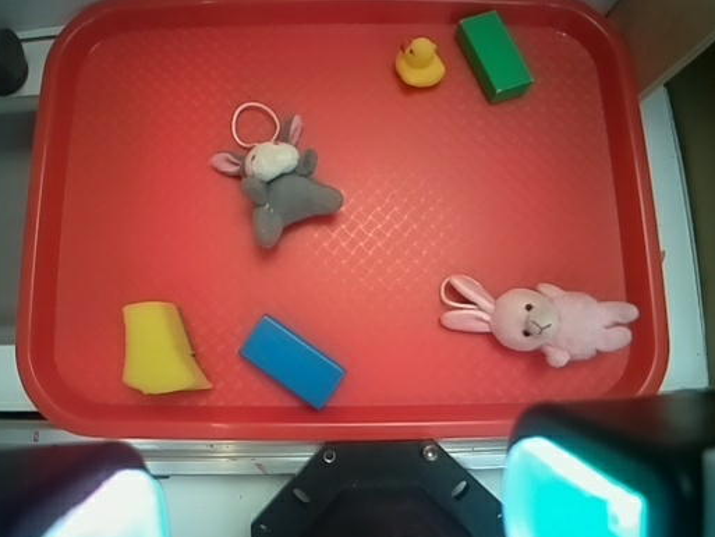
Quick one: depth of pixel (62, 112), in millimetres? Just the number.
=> 306
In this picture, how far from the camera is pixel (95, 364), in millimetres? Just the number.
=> 288
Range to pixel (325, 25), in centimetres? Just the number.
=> 33.0
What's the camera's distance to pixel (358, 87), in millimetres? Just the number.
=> 323
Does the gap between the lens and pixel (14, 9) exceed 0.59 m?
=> no
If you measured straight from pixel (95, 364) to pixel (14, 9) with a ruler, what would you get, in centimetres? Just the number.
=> 27.7
